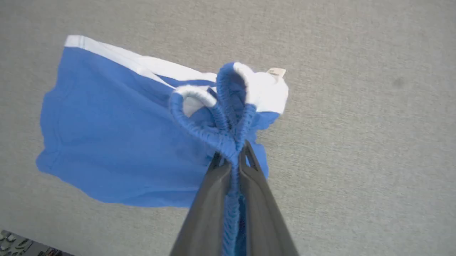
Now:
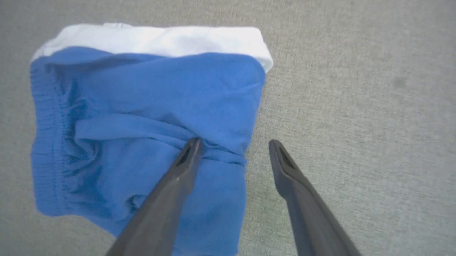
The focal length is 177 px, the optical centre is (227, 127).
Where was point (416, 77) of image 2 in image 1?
[310, 69]
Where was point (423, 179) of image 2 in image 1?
[310, 147]
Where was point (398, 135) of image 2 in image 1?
[290, 115]
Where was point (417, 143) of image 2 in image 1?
[306, 120]
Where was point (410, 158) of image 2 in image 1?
[299, 131]
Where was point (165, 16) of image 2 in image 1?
[116, 27]
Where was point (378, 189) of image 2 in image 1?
[274, 155]
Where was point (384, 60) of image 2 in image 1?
[284, 57]
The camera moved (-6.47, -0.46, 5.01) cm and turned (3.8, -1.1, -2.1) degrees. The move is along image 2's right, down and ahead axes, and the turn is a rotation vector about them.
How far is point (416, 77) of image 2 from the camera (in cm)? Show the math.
Same point in image 1: (310, 69)
Lens distortion: too large to triangulate
Estimated depth ≈ 14.3 cm
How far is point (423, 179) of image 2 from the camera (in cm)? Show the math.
Same point in image 1: (310, 147)
Lens distortion: too large to triangulate
Estimated depth ≈ 13.1 cm
